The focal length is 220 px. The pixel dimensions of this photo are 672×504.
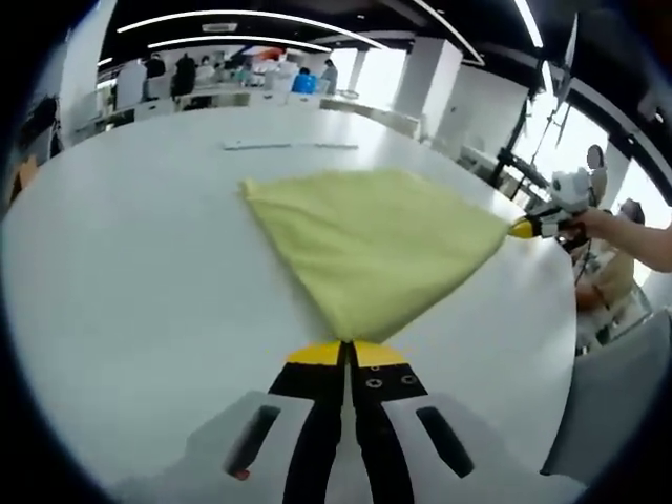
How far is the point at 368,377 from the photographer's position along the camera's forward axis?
0.076m

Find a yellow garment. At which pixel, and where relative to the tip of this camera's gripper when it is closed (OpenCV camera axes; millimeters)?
(366, 243), offset (22, -55, 74)

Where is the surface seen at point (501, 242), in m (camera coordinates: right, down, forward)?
(0.252, -0.010, 0.296)

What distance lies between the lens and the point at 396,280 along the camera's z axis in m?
0.168

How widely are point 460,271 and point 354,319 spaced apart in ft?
0.441

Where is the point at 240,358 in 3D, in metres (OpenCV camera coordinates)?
(-0.060, 0.063, 0.106)

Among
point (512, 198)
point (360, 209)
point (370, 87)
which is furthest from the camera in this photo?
point (370, 87)

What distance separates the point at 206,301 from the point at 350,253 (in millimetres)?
117

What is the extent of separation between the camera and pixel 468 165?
196.8 centimetres

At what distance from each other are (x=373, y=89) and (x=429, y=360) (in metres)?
5.755

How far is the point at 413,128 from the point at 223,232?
3.450m

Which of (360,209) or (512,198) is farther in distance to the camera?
(512,198)

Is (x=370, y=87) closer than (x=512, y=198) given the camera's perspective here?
No

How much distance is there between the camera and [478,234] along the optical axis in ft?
0.918

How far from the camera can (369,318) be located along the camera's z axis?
13.9 centimetres

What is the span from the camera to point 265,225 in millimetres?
195

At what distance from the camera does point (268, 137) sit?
15.85 inches

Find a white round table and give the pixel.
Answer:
(135, 282)

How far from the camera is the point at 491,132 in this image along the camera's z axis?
313.5 centimetres
